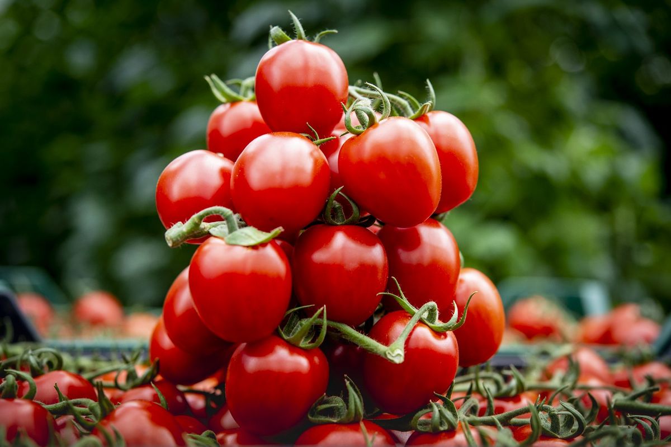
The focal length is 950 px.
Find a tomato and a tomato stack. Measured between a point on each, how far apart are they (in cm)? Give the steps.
Tomato: at (392, 172), depth ≈ 34.7 cm
Tomato stack: at (321, 246), depth ≈ 35.0 cm
Offset across the image ≈ 3.8 cm
Depth offset = 35.0 - 34.7 = 0.3 cm
Total distance = √(offset across the image² + depth offset²) = √(3.8² + 0.3²) = 3.8 cm
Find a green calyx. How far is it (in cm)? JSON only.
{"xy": [218, 229], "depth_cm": 34.8}
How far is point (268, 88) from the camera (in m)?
0.37
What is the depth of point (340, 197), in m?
0.37
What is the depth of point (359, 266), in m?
0.35
